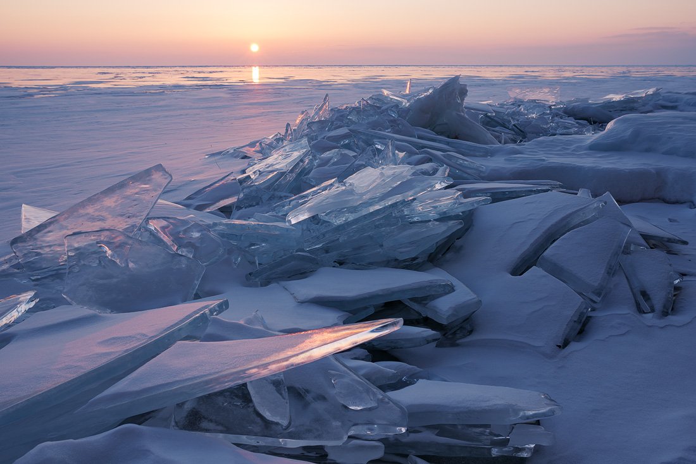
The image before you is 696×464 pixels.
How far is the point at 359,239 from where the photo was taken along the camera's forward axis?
6.59 feet

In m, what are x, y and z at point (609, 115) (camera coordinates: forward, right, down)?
(6.44, 3.50, -1.56)

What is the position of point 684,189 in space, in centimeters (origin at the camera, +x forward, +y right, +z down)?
(294, 206, -26)

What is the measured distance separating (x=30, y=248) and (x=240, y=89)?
14.7 metres

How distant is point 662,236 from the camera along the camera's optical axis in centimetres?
215

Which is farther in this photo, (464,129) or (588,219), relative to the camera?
(464,129)

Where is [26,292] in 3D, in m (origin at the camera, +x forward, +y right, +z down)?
(1.77, -1.18, 0.22)

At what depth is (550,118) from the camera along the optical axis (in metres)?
5.89

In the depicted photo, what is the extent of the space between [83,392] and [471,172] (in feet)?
9.12

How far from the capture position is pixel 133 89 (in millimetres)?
15039

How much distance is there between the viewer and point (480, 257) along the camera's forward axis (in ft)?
6.64

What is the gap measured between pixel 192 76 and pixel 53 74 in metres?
8.05

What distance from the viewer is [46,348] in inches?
47.5

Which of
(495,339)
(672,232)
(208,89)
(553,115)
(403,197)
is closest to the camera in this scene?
(495,339)

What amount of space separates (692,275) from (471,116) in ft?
11.1

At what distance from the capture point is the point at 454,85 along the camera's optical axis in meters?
4.36

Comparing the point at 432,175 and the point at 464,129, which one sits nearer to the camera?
the point at 432,175

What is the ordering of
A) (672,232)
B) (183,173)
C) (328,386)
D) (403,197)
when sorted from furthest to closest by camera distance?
(183,173) → (672,232) → (403,197) → (328,386)

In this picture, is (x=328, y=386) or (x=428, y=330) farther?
(x=428, y=330)

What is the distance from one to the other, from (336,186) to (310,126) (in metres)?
2.21

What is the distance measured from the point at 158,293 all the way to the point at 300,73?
3336 centimetres

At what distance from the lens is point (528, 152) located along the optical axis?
12.4 feet

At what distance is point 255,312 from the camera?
1.50 metres
